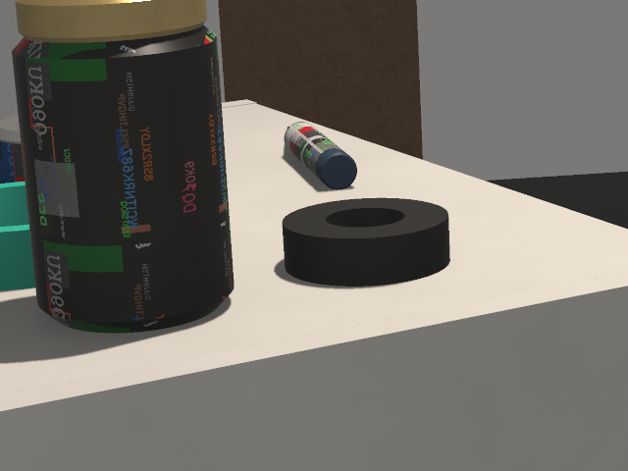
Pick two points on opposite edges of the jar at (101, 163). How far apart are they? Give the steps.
Actual span ≈ 7.2 cm
Endpoints: (24, 169), (223, 155)
Span in pixels = √((223 - 24)² + (169 - 155)²) = 199 px
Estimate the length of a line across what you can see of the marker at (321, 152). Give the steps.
Actual span ≈ 1.8 cm
Endpoints: (307, 168), (332, 141)
Span in pixels = √((332 - 307)² + (168 - 141)²) = 37 px
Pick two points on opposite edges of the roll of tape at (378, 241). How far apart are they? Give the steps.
Actual span ≈ 6.5 cm
Endpoints: (284, 245), (449, 239)
Span in pixels = √((449 - 284)² + (245 - 239)²) = 165 px
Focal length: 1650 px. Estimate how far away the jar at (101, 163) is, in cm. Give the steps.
Distance = focal length · actual span / span in pixels = 1650 · 7.2 / 199 = 59.7 cm
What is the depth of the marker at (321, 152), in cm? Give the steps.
Distance = focal length · actual span / span in pixels = 1650 · 1.8 / 37 = 80.3 cm
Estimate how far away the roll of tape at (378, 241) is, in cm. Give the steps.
Distance = focal length · actual span / span in pixels = 1650 · 6.5 / 165 = 65.0 cm
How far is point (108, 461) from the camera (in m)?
0.537
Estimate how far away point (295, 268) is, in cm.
64.8
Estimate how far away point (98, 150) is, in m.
0.569
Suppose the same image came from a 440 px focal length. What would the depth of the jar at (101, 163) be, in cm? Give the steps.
Distance = focal length · actual span / span in pixels = 440 · 7.2 / 199 = 15.9 cm
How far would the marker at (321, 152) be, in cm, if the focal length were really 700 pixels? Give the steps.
Distance = focal length · actual span / span in pixels = 700 · 1.8 / 37 = 34.1 cm
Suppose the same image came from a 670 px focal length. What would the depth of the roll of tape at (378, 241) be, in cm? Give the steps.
Distance = focal length · actual span / span in pixels = 670 · 6.5 / 165 = 26.4 cm
